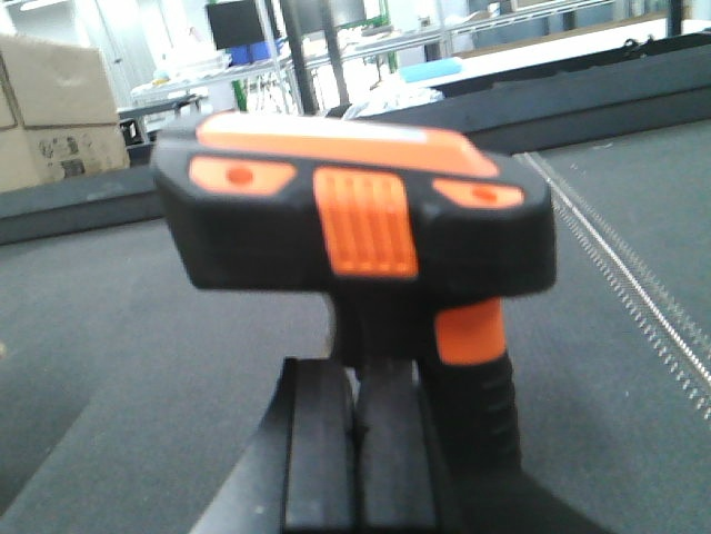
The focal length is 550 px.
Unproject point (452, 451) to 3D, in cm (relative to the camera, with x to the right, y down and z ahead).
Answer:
(3.0, 6.2, 17.3)

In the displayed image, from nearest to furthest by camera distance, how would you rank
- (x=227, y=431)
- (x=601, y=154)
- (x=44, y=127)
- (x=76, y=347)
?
1. (x=227, y=431)
2. (x=76, y=347)
3. (x=601, y=154)
4. (x=44, y=127)

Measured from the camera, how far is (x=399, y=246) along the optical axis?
0.131 metres

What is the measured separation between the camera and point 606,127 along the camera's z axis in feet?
2.270

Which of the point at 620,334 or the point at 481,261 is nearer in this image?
the point at 481,261

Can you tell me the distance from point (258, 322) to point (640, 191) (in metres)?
0.368

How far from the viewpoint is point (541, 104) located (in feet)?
2.264

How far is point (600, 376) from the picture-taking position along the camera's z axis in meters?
0.301

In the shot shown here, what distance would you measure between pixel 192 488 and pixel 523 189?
0.242 metres

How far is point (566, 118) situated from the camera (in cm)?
69.4

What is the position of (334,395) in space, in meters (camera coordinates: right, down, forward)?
(-0.004, 0.025, 0.099)

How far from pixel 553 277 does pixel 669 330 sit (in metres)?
0.231

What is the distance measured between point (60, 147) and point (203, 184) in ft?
2.908

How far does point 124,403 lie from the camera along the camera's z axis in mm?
378

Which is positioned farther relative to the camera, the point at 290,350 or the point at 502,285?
the point at 290,350

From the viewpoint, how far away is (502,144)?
0.715m

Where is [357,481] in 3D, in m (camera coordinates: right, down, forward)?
(0.000, 0.040, 0.097)

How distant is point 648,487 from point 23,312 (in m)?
0.578

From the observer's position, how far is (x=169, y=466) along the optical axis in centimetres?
30.9

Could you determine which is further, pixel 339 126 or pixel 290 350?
pixel 290 350

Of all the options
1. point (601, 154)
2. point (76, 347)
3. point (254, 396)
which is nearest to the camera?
point (254, 396)

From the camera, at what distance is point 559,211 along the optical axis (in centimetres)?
51.2

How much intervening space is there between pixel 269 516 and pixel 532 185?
99 millimetres
